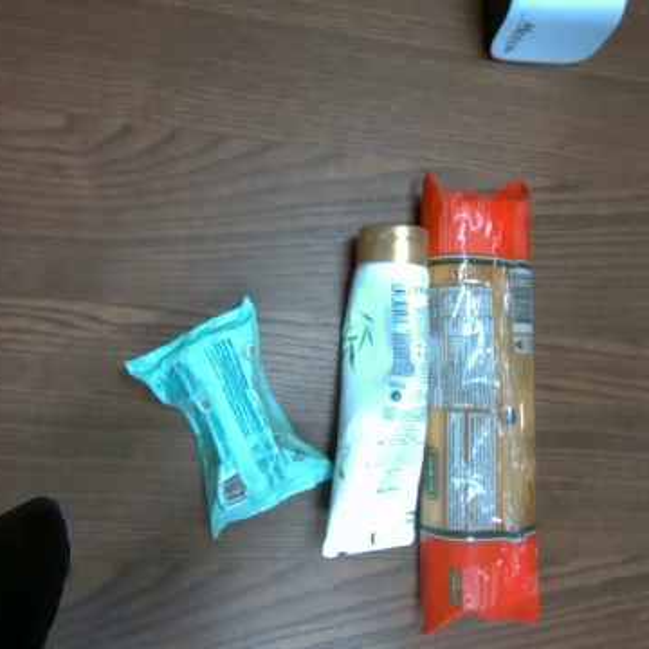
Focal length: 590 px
**As the camera sees it, on which side, right or left, is the green packet at x=204, y=372 free to be touched without a sideways swipe also catching the white tube at x=388, y=314?**
Left

**To check whether a tray fits between them, you run a ruler from the gold cap at x=392, y=242 toward the green packet at x=204, y=372. Which way in the picture does it point, left or right?**
Left

